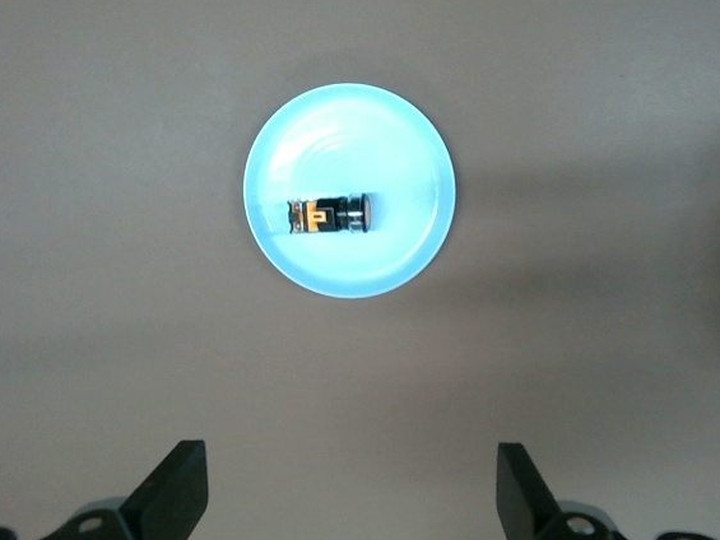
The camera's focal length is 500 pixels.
What distance is pixel <331, 330> from the camera at? (Unit: centimetres) No need to be exact.
48 cm
What distance is pixel <259, 149> from the camera at? (Unit: centimetres) No need to be exact.
43 cm
What distance is pixel <613, 192> from the camera at? (Unit: centimetres) No need to be exact.
44 cm
What distance is pixel <275, 443> from the camera at? (Unit: centimetres) No need to be exact.
51 cm
What distance is pixel <426, 252> from the camera at? (Unit: centimetres) No need to be exact.
45 cm
What distance is pixel <93, 350> from the camera at? (Unit: centimetres) No need to be exact.
50 cm
Is distance camera to pixel <625, 13> smaller than 90 cm? True or false?
true
So how far is pixel <93, 350> from pixel <625, 13>? (Unit: centimetres) No need to be exact.
58 cm
